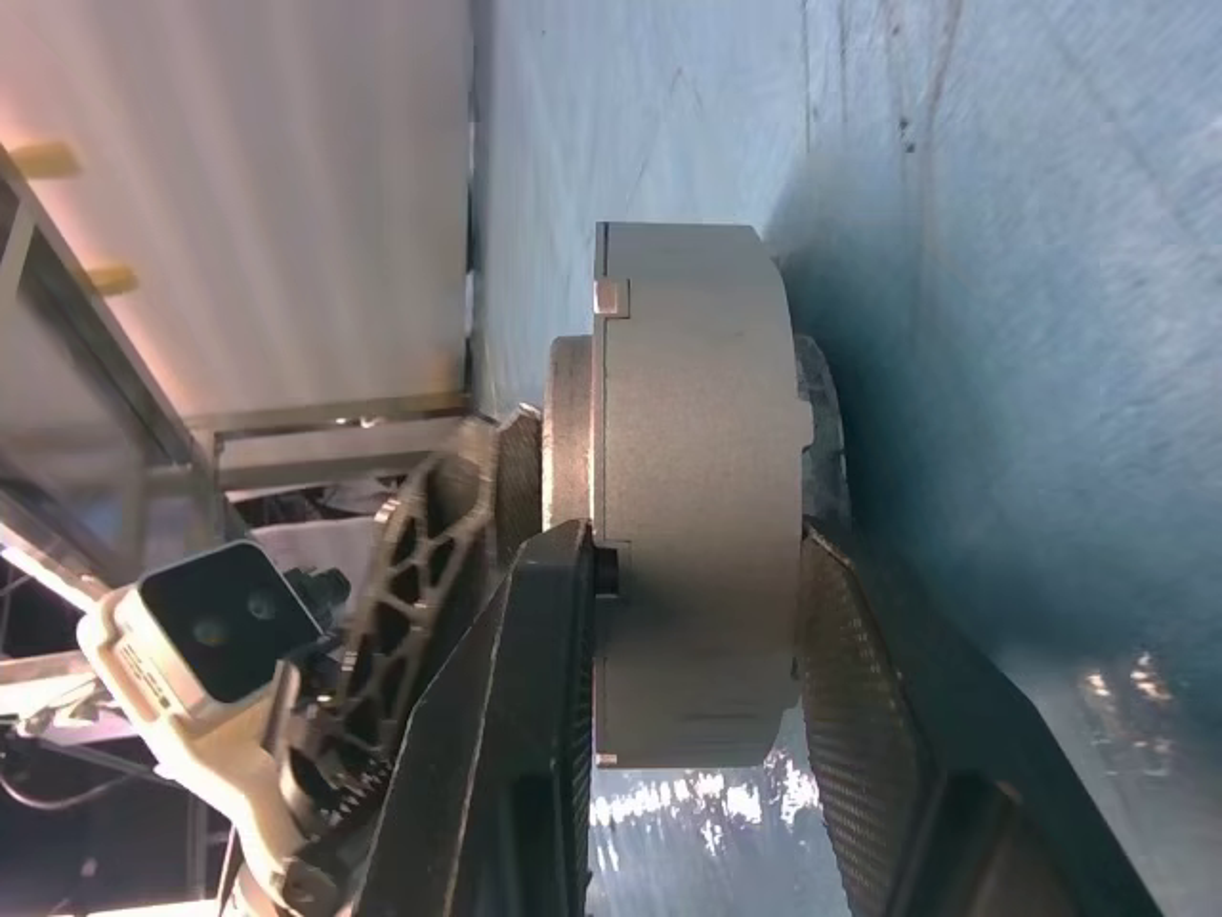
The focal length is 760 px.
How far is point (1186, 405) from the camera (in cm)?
7.4
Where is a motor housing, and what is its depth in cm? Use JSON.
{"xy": [692, 501], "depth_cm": 8.8}
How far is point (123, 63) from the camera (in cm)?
60.6
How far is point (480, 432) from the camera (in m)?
0.132
